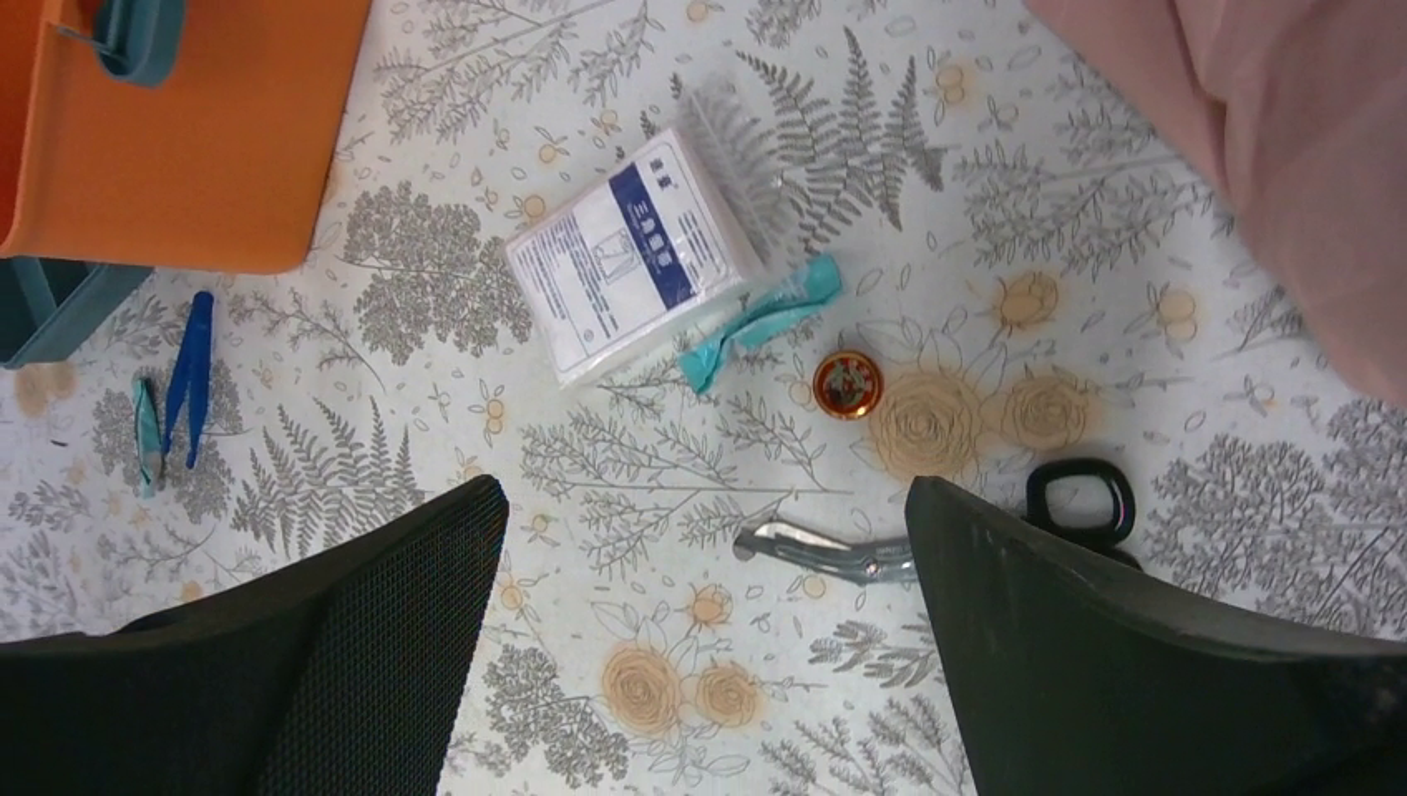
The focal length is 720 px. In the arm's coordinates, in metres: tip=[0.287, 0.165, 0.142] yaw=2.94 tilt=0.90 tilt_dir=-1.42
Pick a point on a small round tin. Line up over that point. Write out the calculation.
Small round tin: pixel (847, 385)
Where the gripper would land: (855, 437)
Offset right in the image: about -0.002 m
Offset up in the image: about 0.020 m
Image right, in the arm's axes = (cos(yaw), sin(yaw)) = (cos(2.94), sin(2.94)) = (-0.980, 0.200)
Image up, in the arm's axes = (-sin(yaw), cos(yaw)) = (-0.200, -0.980)
Move = offset right * image right + offset up * image up = -0.002 * (-0.980, 0.200) + 0.020 * (-0.200, -0.980) = (-0.002, -0.020) m
Goal = tip + move = (0.287, 0.165) + (-0.002, -0.020) = (0.285, 0.145) m
Distance to move = sqrt((-0.002)^2 + (-0.020)^2) = 0.02010 m
Lined up to begin with (within 0.02 m)? 0.02010 >= 0.02, so no
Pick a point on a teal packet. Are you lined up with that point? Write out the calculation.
Teal packet: pixel (808, 289)
Where the gripper would land: (855, 437)
Offset right in the image: about -0.017 m
Offset up in the image: about 0.056 m
Image right, in the arm's axes = (cos(yaw), sin(yaw)) = (cos(2.94), sin(2.94)) = (-0.980, 0.200)
Image up, in the arm's axes = (-sin(yaw), cos(yaw)) = (-0.200, -0.980)
Move = offset right * image right + offset up * image up = -0.017 * (-0.980, 0.200) + 0.056 * (-0.200, -0.980) = (0.005, -0.058) m
Goal = tip + move = (0.287, 0.165) + (0.005, -0.058) = (0.292, 0.107) m
Distance to move = sqrt(0.005^2 + (-0.058)^2) = 0.058 m
Lined up (within 0.02 m)? 0.058 >= 0.02, so no
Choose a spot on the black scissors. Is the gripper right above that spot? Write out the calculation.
Black scissors: pixel (861, 563)
Where the gripper would land: (855, 437)
Offset right in the image: about 0.004 m
Offset up in the image: about -0.047 m
Image right, in the arm's axes = (cos(yaw), sin(yaw)) = (cos(2.94), sin(2.94)) = (-0.980, 0.200)
Image up, in the arm's axes = (-sin(yaw), cos(yaw)) = (-0.200, -0.980)
Move = offset right * image right + offset up * image up = 0.004 * (-0.980, 0.200) + (-0.047) * (-0.200, -0.980) = (0.005, 0.047) m
Goal = tip + move = (0.287, 0.165) + (0.005, 0.047) = (0.292, 0.212) m
Distance to move = sqrt(0.005^2 + 0.047^2) = 0.047 m
Lined up (within 0.02 m)? 0.047 >= 0.02, so no
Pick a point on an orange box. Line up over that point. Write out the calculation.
Orange box: pixel (168, 174)
Where the gripper would land: (855, 437)
Offset right in the image: about -0.281 m
Offset up in the image: about 0.112 m
Image right, in the arm's axes = (cos(yaw), sin(yaw)) = (cos(2.94), sin(2.94)) = (-0.980, 0.200)
Image up, in the arm's axes = (-sin(yaw), cos(yaw)) = (-0.200, -0.980)
Move = offset right * image right + offset up * image up = -0.281 * (-0.980, 0.200) + 0.112 * (-0.200, -0.980) = (0.253, -0.166) m
Goal = tip + move = (0.287, 0.165) + (0.253, -0.166) = (0.540, -0.001) m
Distance to move = sqrt(0.253^2 + (-0.166)^2) = 0.303 m
Lined up to begin with (within 0.02 m)? 0.303 >= 0.02, so no
